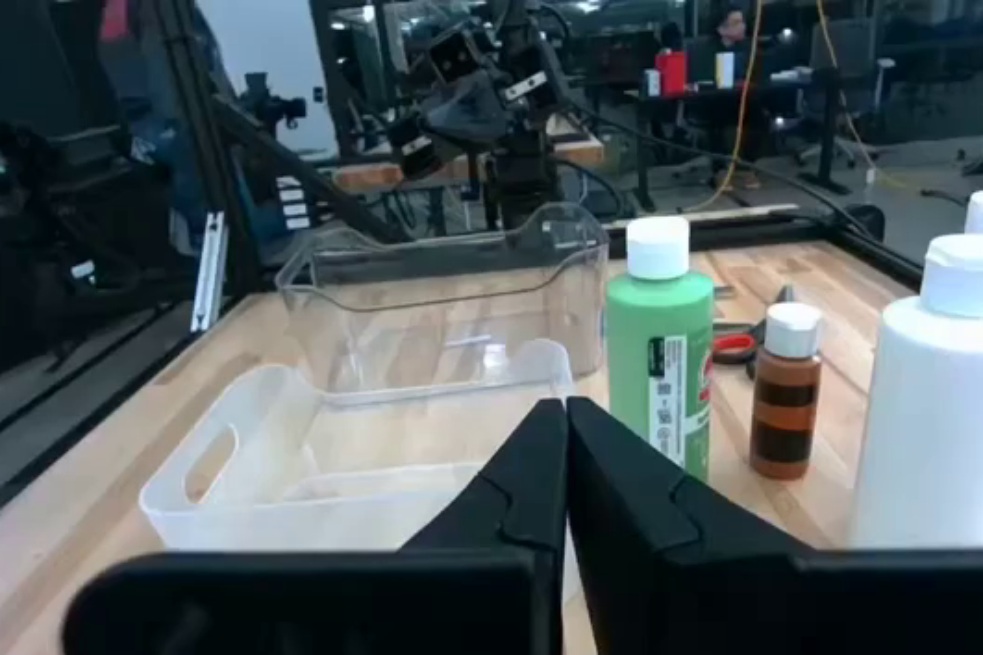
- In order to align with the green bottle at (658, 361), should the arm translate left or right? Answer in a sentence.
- Relative to my fingers, the green bottle at (658, 361) is on my right.
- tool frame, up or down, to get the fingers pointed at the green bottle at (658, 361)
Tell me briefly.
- Move the gripper down.
